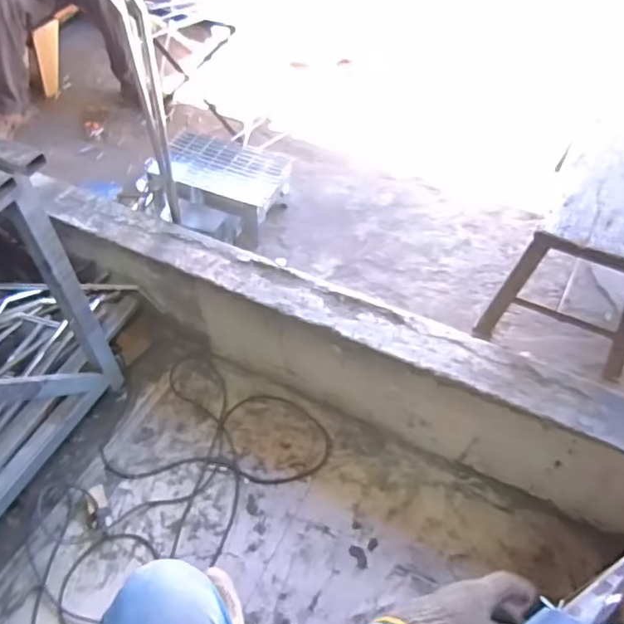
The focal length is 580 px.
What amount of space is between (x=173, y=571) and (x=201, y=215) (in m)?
1.515

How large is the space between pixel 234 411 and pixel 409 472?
511 millimetres

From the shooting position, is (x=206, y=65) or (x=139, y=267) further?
(x=206, y=65)

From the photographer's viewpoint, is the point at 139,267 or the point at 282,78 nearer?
the point at 139,267

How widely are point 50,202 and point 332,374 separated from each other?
0.953 m

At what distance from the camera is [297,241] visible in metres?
1.752

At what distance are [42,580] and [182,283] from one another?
81.8 centimetres

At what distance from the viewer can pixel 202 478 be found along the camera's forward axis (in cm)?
154.1

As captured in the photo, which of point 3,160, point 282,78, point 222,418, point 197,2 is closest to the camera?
point 3,160

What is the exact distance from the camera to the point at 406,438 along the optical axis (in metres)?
1.566

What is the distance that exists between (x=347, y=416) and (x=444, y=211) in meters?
0.690

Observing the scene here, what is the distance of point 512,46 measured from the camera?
7.087 ft

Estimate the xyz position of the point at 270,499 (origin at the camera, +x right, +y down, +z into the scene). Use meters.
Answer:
(-0.113, 0.490, 1.507)

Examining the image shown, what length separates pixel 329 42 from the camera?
2144 mm

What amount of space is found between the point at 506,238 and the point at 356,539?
0.937 m

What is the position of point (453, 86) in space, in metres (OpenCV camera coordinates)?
(0.530, -0.858, 2.243)

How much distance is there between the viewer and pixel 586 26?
2.088 m

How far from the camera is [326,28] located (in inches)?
83.57

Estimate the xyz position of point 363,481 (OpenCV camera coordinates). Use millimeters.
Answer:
(128, 447, 1532)

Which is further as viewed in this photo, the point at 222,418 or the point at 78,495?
the point at 222,418

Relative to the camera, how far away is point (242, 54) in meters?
2.040

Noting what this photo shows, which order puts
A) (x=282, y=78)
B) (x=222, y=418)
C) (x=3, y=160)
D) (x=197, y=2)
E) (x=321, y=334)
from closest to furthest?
(x=3, y=160) < (x=321, y=334) < (x=222, y=418) < (x=197, y=2) < (x=282, y=78)

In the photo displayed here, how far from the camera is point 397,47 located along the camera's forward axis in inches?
86.77
